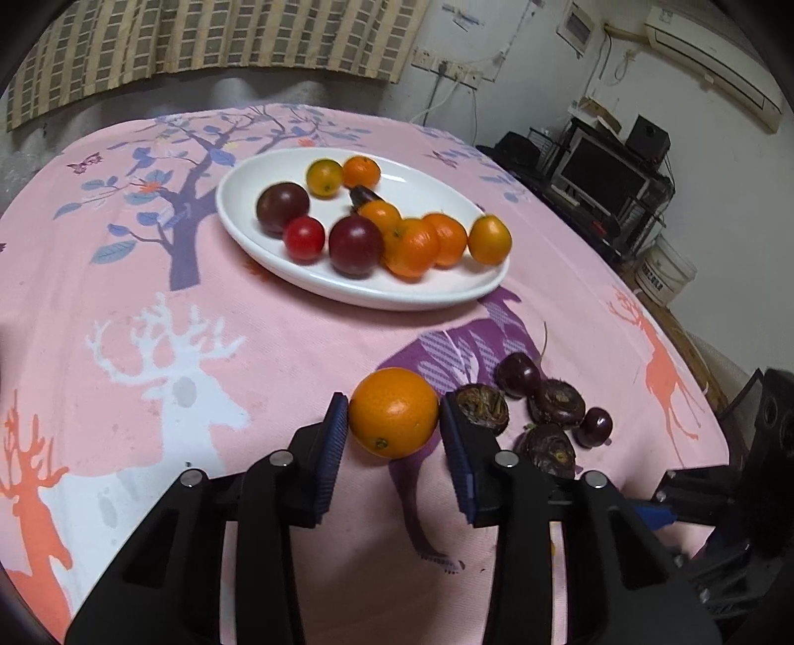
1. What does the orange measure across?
3.6 cm.
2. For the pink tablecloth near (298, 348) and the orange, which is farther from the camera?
The pink tablecloth.
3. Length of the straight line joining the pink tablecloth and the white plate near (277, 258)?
5.1 cm.
